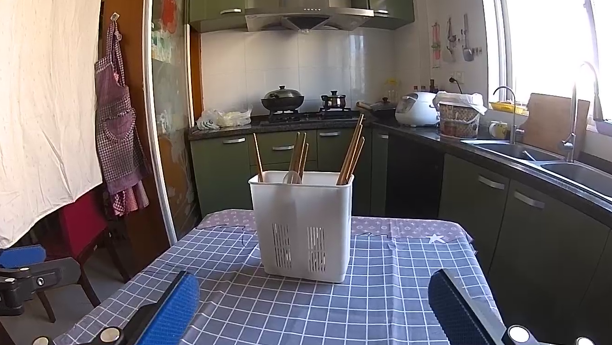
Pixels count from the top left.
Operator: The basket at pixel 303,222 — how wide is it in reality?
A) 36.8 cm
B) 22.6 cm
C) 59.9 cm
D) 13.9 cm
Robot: D
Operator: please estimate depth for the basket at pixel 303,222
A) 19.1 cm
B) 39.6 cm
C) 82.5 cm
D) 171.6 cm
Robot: B
